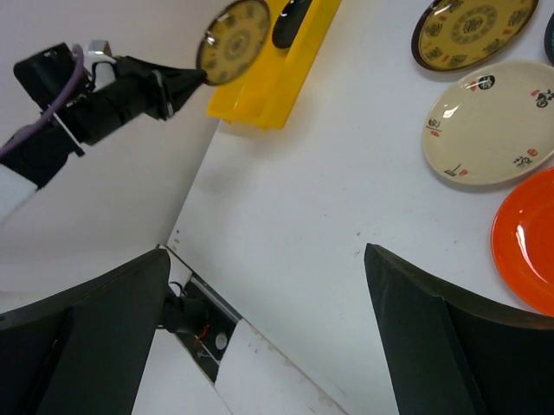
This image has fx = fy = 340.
Report the depth value at point 491,138. Measure in millimetres. Digits only. Answer: 384
Which one is less deep in the scene, point 473,87 or point 370,102? Answer: point 473,87
What's the distance to point 517,259 from the camera position (millimetres)? Digits only. Answer: 328
Depth of point 81,128 from the viewer (millimetres)? Digits only. Answer: 434
